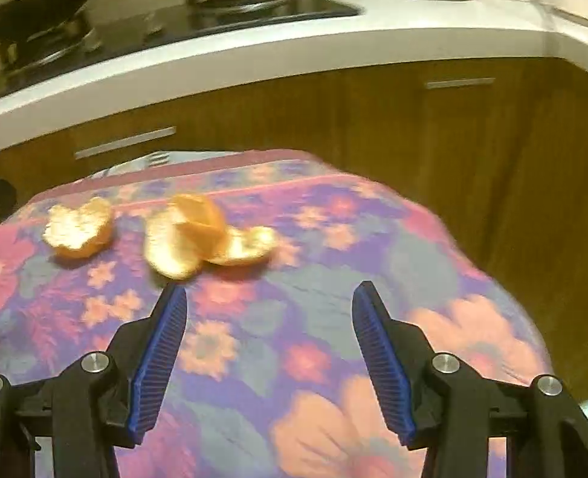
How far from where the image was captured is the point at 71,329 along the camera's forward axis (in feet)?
0.845

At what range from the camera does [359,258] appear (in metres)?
0.283

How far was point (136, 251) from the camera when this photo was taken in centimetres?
31.5

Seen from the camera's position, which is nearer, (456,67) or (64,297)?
(64,297)

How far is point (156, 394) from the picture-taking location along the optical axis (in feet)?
0.276

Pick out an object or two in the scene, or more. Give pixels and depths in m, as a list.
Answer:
- cabinets (509, 145): 0.609 m
- countertop (274, 51): 0.402 m
- peels (207, 241): 0.271 m
- tablecloth (334, 413): 0.202 m

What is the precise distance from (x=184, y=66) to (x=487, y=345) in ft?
1.347

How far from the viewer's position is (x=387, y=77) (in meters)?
0.474

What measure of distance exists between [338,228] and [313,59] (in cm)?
23.9

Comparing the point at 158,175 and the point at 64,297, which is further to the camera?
the point at 158,175

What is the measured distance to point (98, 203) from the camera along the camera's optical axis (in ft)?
1.066

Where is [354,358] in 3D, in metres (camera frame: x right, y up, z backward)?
(0.039, -0.076, -0.227)

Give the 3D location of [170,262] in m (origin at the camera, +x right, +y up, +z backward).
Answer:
(-0.095, -0.019, -0.279)

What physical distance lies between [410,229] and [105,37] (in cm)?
60.7

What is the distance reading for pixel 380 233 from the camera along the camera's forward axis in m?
0.299

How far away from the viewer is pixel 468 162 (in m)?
0.621

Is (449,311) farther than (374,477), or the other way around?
(449,311)

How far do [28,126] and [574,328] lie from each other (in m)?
1.048
